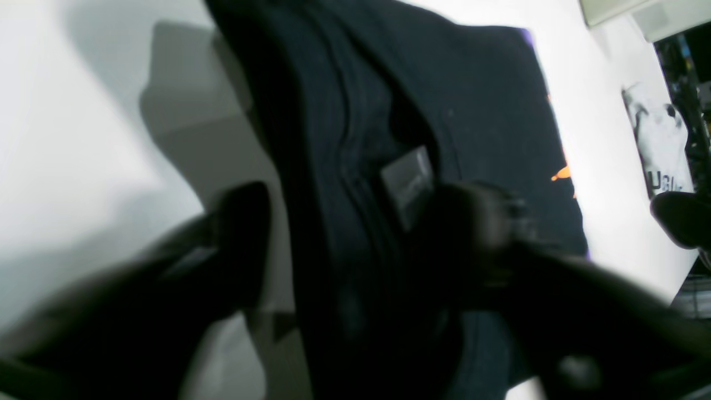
Camera-to-spot at pixel x=651, y=156 range?
=> Close to 0.545 m.
Which is nearer in depth, the spot at pixel x=604, y=154 or the spot at pixel x=141, y=25?
=> I'd say the spot at pixel x=141, y=25.
distance camera the spot at pixel x=13, y=121
=> 0.088 m, roughly.
How much distance lies between the spot at pixel x=39, y=239 and the spot at pixel x=68, y=264, point to point?
=> They're about 0.011 m apart.
Find the distance between the spot at pixel x=13, y=121 and the spot at pixel x=142, y=135.
=> Best guess: 0.032 m.
Let me know the depth of the spot at pixel x=142, y=135.
=> Around 0.108 m.
For this image, determine the depth of the spot at pixel x=39, y=239.
=> Somewhere near 0.088 m.
